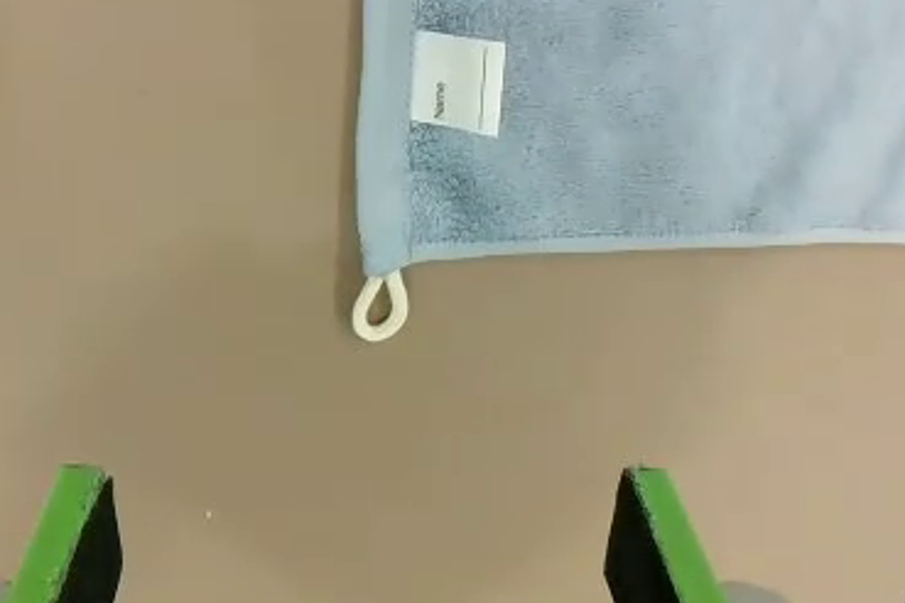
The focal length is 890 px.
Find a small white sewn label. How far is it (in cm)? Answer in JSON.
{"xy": [457, 77], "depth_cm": 29.6}
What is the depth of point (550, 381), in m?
0.36
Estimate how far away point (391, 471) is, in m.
0.37
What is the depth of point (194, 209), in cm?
30.3
